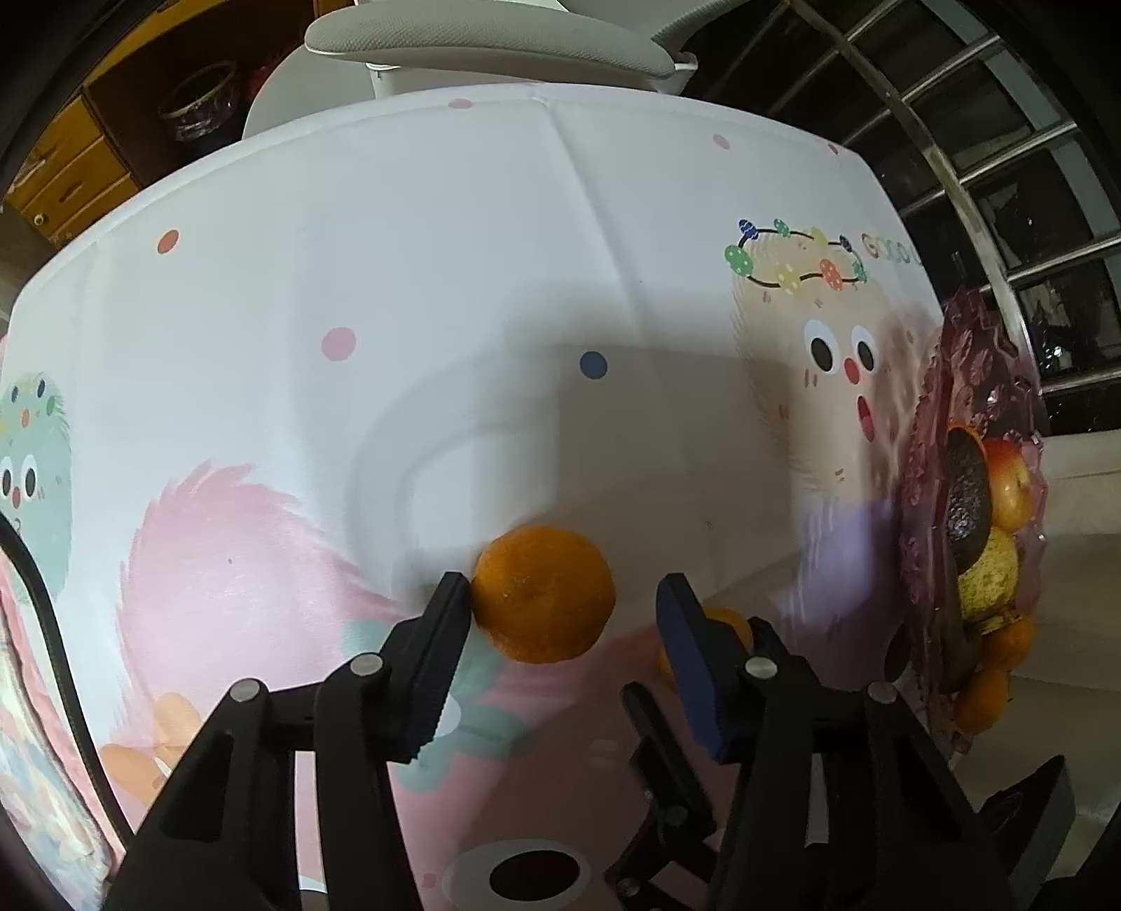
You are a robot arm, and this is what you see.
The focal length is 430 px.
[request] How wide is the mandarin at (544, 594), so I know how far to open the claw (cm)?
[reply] 3.9 cm
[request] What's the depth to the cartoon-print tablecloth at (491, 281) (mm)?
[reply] 144 mm
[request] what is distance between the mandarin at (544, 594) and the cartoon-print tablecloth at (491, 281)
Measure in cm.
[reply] 10.9 cm
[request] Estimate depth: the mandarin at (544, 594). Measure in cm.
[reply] 10.8 cm
